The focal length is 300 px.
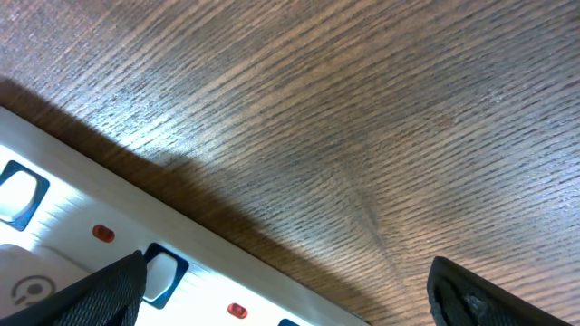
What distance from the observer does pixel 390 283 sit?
0.384ft

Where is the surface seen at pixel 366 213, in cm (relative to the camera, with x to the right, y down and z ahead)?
(2.9, 1.9, 10.8)

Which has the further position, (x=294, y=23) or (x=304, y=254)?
(x=304, y=254)

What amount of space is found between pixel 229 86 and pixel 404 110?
5.8 cm

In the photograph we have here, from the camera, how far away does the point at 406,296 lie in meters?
0.118

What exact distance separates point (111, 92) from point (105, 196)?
0.037 m

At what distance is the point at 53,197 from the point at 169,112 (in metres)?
0.048

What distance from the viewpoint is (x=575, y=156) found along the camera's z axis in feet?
0.300

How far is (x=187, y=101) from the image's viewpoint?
102 mm

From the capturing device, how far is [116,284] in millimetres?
79

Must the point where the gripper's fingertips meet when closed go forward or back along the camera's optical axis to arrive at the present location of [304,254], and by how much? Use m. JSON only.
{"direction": "forward", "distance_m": 0.023}

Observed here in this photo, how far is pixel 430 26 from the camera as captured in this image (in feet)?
0.278

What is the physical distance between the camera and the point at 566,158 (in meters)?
0.092

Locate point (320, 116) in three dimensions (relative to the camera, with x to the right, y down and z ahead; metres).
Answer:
(0.011, -0.015, 0.098)

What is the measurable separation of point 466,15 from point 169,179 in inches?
4.44

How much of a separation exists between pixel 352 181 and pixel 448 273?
0.130ft

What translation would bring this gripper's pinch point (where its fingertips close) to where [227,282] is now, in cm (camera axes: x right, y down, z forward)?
(-2.0, 0.7, 0.7)

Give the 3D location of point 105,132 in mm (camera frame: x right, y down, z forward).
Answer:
(-69, -11, 111)

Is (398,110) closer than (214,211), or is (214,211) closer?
(398,110)

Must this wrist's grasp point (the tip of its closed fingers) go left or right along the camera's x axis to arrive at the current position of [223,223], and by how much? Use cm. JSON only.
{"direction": "left", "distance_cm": 2.5}

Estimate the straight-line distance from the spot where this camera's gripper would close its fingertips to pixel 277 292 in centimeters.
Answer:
2.0

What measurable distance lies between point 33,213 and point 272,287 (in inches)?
3.44

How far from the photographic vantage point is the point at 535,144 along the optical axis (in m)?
0.092

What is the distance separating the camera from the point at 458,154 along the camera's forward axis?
0.315ft
